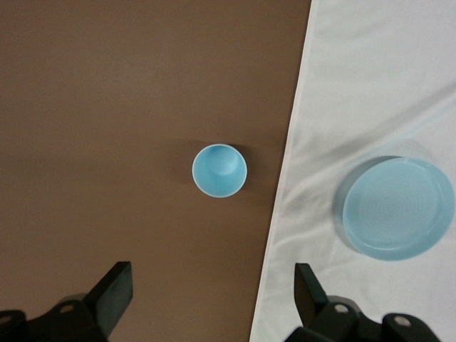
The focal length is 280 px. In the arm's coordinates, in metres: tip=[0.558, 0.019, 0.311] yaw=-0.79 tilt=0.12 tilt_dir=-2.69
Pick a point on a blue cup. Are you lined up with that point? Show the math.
Blue cup: pixel (219, 171)
Where the gripper would land: (230, 175)
Gap right in the picture: about -0.019 m
Gap up in the picture: about 0.005 m
Picture right, in the arm's axes = (cos(yaw), sin(yaw)) = (cos(-0.79), sin(-0.79)) = (0.704, -0.710)
Picture up, in the arm's axes = (-sin(yaw), cos(yaw)) = (0.710, 0.704)
Move = gap right * picture right + gap up * picture up = -0.019 * (0.704, -0.710) + 0.005 * (0.710, 0.704) = (-0.010, 0.017) m
Target = tip + move = (0.558, 0.019) + (-0.010, 0.017) = (0.548, 0.036) m
Length of the move = sqrt((-0.010)^2 + 0.017^2) = 0.01972 m
Lined up (within 0.02 m)? 0.01972 < 0.02, so yes
